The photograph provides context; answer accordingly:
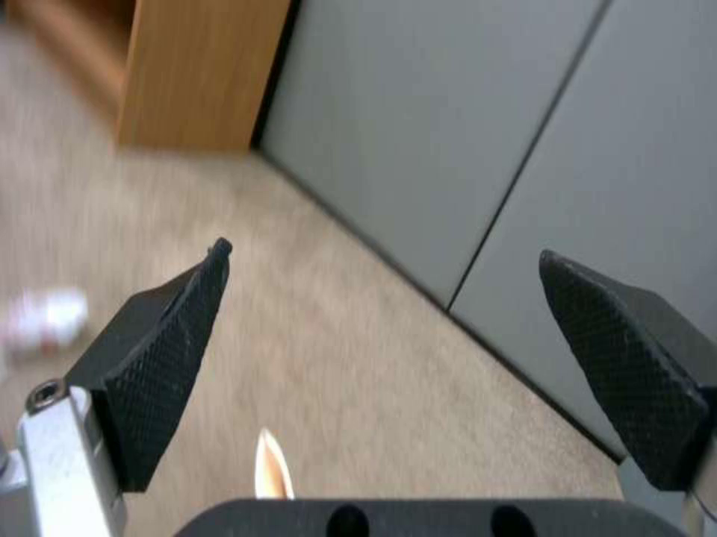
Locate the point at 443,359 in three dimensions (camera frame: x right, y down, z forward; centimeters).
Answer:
(14.2, 11.3, 60.5)

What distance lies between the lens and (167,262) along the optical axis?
0.414 meters

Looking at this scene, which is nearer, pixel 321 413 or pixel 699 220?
pixel 321 413

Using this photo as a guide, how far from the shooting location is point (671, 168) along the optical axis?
2.004 feet

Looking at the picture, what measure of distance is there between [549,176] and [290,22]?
0.624 m

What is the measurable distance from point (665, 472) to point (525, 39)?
728 mm

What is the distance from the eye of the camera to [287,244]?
58.9 centimetres

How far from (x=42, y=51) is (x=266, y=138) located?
44.7 centimetres

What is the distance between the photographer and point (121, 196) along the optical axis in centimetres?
44.5

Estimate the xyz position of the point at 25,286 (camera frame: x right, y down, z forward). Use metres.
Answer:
(-0.278, 0.011, 0.302)

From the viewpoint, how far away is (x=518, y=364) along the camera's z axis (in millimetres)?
778

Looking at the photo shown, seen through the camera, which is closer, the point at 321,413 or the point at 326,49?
the point at 321,413

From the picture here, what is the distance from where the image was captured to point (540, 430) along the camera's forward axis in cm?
62.3

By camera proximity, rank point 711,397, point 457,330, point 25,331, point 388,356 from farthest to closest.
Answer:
1. point 457,330
2. point 388,356
3. point 25,331
4. point 711,397

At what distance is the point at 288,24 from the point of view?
33.34 inches

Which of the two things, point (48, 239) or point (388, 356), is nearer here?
point (48, 239)

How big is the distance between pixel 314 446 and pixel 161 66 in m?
0.539

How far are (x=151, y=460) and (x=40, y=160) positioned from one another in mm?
472

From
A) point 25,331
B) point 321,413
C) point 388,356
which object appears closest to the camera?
point 25,331

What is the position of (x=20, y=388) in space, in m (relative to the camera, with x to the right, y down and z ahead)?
(-0.235, 0.062, 0.252)

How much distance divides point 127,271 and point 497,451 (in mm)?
498

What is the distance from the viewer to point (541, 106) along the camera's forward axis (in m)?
0.673

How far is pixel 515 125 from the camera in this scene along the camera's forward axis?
69.7 cm
